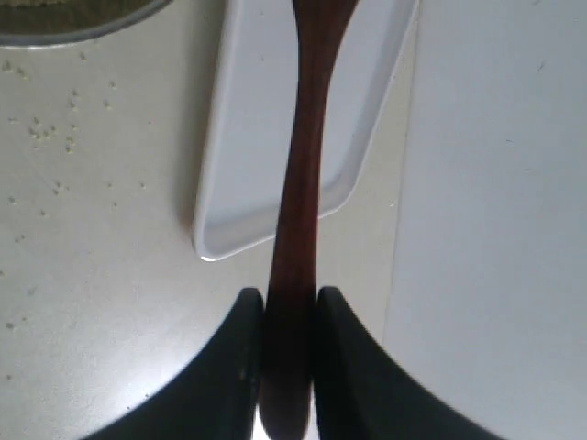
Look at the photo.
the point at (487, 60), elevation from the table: 2.6 inches
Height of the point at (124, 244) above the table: 0.0 inches
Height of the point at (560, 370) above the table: 9.2 inches
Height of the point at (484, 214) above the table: 4.0 inches
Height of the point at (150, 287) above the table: 0.0 inches
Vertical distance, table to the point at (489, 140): 3.4 inches
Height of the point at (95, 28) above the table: 2.4 inches
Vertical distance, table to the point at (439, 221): 2.2 inches
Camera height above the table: 7.2 inches
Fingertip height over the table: 5.4 inches
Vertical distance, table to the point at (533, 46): 3.8 inches
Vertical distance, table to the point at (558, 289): 7.6 inches
